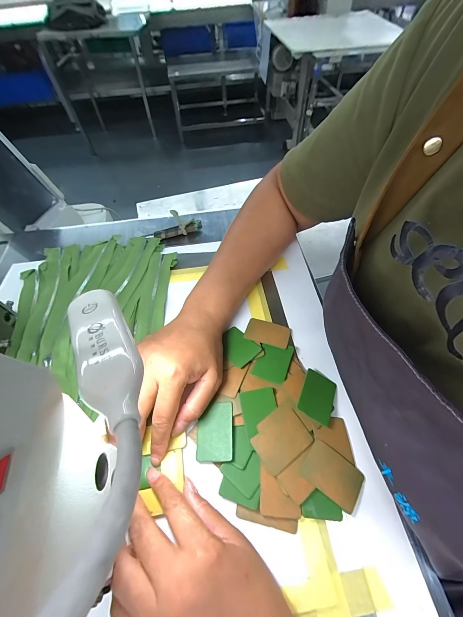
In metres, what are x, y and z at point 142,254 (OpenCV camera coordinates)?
(-0.130, -0.079, 0.384)

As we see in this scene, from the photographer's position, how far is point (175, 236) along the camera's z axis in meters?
0.419

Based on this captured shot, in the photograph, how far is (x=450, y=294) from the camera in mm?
165

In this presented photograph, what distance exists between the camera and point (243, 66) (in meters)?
1.982

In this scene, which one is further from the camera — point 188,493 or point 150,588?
point 188,493

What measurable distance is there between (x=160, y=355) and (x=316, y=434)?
16.5cm

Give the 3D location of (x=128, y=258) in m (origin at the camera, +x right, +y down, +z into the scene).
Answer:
(-0.149, -0.073, 0.382)

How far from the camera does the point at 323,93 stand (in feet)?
6.155

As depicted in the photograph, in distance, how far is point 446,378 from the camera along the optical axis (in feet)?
0.533

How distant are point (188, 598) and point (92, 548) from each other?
0.148 m

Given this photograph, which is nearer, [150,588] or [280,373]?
[150,588]

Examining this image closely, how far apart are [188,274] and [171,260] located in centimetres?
3.7

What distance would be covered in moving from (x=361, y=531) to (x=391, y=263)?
0.720ft

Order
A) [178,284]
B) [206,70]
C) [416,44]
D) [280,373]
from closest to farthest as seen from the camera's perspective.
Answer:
[416,44] → [280,373] → [178,284] → [206,70]

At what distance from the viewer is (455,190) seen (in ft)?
0.530

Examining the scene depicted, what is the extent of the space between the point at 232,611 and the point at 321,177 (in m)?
0.355

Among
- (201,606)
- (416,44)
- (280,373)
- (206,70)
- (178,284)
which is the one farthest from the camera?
(206,70)

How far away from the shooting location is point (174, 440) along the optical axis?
25.0 centimetres

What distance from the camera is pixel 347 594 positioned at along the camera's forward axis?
0.644 feet

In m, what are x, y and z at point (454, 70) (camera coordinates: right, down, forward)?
(0.138, -0.147, 0.162)

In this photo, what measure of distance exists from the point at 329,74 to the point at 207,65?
957mm

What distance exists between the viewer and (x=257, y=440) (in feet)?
0.788

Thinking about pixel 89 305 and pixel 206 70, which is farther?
pixel 206 70
